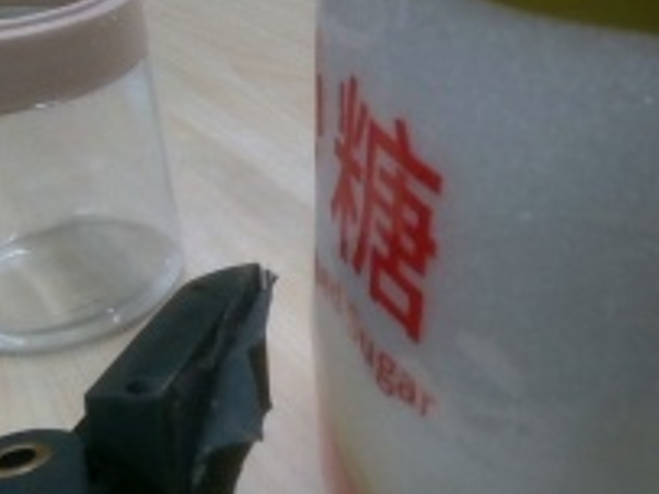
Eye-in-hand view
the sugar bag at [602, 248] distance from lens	57 millimeters
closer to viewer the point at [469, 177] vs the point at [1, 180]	the point at [469, 177]
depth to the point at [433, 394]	63 millimeters
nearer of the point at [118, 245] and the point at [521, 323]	the point at [521, 323]
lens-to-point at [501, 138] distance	59 millimeters
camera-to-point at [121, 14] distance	185 millimeters
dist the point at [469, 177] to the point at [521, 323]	14 millimeters
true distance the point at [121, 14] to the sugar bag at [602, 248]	160 millimeters
